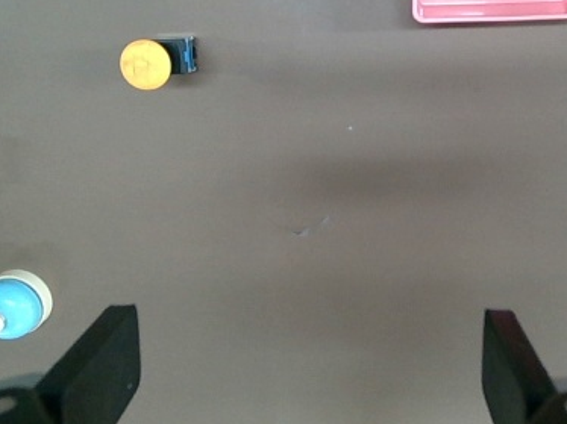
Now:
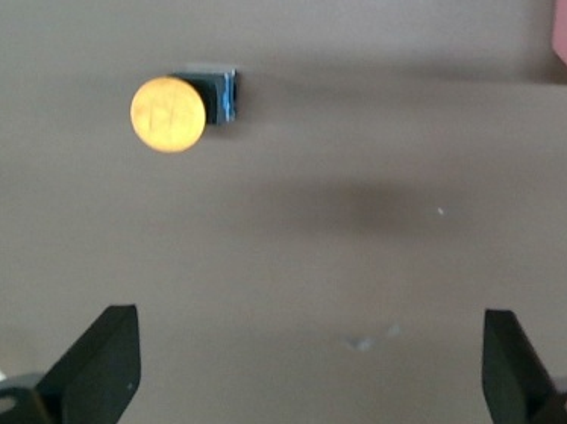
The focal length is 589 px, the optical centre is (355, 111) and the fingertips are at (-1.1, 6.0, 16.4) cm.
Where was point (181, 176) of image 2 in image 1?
[161, 116]
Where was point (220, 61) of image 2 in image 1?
[182, 30]
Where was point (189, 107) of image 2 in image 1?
[159, 58]
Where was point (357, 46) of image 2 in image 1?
[278, 12]
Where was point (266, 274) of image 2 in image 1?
[230, 187]
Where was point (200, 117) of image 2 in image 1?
[167, 64]
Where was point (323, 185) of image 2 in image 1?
[264, 116]
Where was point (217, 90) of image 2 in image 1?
[179, 48]
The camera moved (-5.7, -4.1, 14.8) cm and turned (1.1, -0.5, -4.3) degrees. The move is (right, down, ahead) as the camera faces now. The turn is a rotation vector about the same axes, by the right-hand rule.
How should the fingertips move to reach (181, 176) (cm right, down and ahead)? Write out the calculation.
Match in image 1: (161, 116)
Lens distortion: small
With the camera's turn undone = (161, 116) rotated by (-1.1, 0.5, 4.3) degrees = (166, 113)
Parallax in y = 113 - 176 = -63 px
Pixels from centre = 113 - 111 = 2 px
Depth = (focal length * move down - pixels from centre * move ahead) / parallax = (589 * (-4.1) - 2 * 14.8) / (-63) = (-2414.9 - 29.6) / (-63) = -2444.5 / (-63) = 38.8 cm
Right of the camera = (x - centre x) * depth / focal length = (181 - 355) * 38.8 / 589 = -11.5 cm
Down from the camera = (y - centre y) * depth / focal length = (176 - 111) * 38.8 / 589 = 4.3 cm
Offset = (right, down, depth) - fingertips = (-11.5, 4.3, 38.8) - (-1.1, 6.0, 16.4) = (-10.4, -1.7, 22.4) cm
Between the fingers? no
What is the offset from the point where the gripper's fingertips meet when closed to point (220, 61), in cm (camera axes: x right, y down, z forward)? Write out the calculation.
Match in image 1: (182, 30)
Lens distortion: small
With the camera's turn undone = (182, 30) rotated by (-1.1, 0.5, 4.3) degrees = (194, 29)
Parallax in y = 29 - 61 = -32 px
Pixels from centre = 29 - 111 = -82 px
Depth = (focal length * move down - pixels from centre * move ahead) / parallax = (589 * (-4.1) - (-82) * 14.8) / (-32) = (-2414.9 - (-1213.6)) / (-32) = -1201.3 / (-32) = 37.5 cm
Right of the camera = (x - centre x) * depth / focal length = (220 - 355) * 37.5 / 589 = -8.6 cm
Down from the camera = (y - centre y) * depth / focal length = (61 - 111) * 37.5 / 589 = -3.2 cm
Offset = (right, down, depth) - fingertips = (-8.6, -3.2, 37.5) - (-1.1, 6.0, 16.4) = (-7.5, -9.2, 21.1) cm
Between the fingers? no
